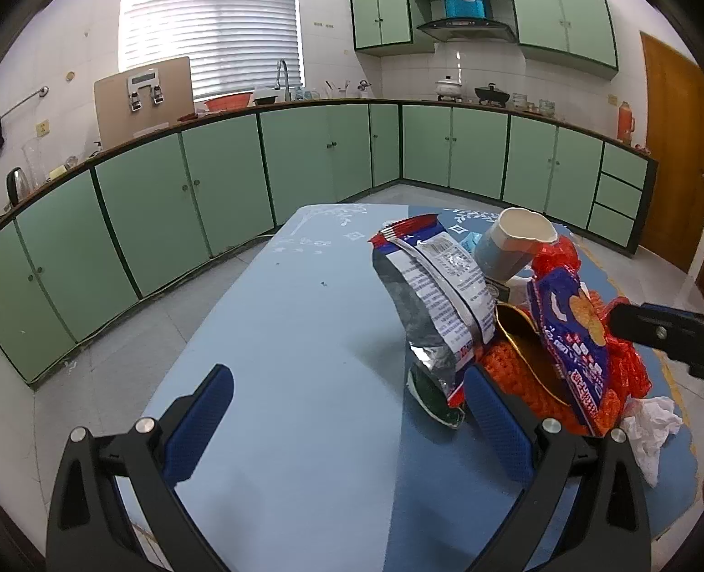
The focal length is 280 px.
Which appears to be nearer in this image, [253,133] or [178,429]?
[178,429]

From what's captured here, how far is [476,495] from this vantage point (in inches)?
4.87

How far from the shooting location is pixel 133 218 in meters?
0.93

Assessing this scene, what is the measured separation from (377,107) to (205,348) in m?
2.16

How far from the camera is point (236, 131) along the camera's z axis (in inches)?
45.46

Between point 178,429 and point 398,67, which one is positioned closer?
point 178,429

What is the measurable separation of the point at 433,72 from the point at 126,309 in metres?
3.08

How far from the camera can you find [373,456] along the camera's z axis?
0.16 m

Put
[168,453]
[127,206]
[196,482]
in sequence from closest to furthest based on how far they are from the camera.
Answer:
[168,453] → [196,482] → [127,206]

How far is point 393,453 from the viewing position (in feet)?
0.52

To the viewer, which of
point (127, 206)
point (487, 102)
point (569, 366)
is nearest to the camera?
point (569, 366)

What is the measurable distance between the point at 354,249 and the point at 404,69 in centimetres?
291.3

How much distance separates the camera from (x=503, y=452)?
0.228 ft

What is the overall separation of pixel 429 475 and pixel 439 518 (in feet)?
0.10

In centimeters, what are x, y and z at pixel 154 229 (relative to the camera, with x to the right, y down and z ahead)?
(-90.3, -26.4, 103.3)

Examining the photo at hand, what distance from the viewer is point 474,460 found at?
0.14 metres

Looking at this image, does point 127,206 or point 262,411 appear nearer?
point 262,411

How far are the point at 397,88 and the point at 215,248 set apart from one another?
2485 millimetres

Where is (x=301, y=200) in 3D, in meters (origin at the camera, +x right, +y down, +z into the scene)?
(-0.310, -0.524, 1.645)

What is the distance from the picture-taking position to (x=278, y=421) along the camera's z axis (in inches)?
7.13

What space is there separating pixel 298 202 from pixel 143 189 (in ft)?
3.03

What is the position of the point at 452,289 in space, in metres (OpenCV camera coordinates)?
(0.065, 0.002, 0.175)

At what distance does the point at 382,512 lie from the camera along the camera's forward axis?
0.405 ft
